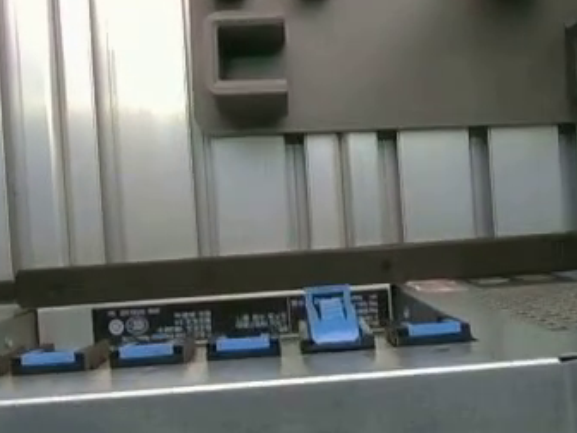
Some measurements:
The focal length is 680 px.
<question>Determine whether the spot at pixel (191, 396) is positioned at a distance of less than 5 cm from the camera.</question>
<answer>Nope</answer>
<question>Give the depth of the spot at pixel (407, 351) relative to the camera. Give it in centimeters.</question>
<answer>About 13.7 cm</answer>
<question>Depth estimate for the spot at pixel (280, 258), please. Give it in centimeters.</question>
<answer>About 27.4 cm</answer>
<question>How far from the camera would you say the spot at pixel (320, 24) is? Give it in centimeters.</question>
<answer>About 28.8 cm</answer>
<question>How far off is the spot at pixel (273, 179) from whoever took this picture? Give it in centimeters.</question>
<answer>About 29.1 cm</answer>
<question>Compute the depth of the spot at pixel (421, 76) in camera coordinates. Give it in centimeters.</question>
<answer>About 28.8 cm</answer>
<question>How far is the spot at pixel (131, 74) from where the picture was taken? Give it in centimeters.</question>
<answer>About 28.9 cm</answer>
